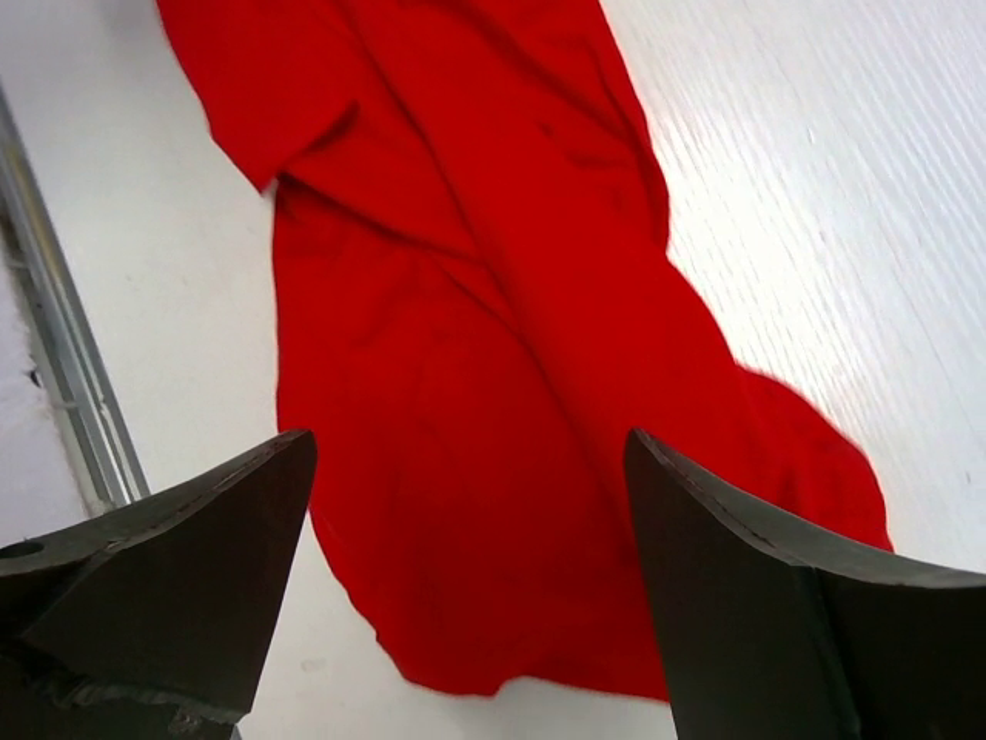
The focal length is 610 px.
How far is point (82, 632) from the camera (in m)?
0.067
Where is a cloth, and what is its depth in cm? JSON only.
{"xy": [487, 315], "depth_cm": 27.5}
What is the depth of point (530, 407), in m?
0.269
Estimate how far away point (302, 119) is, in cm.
26.8
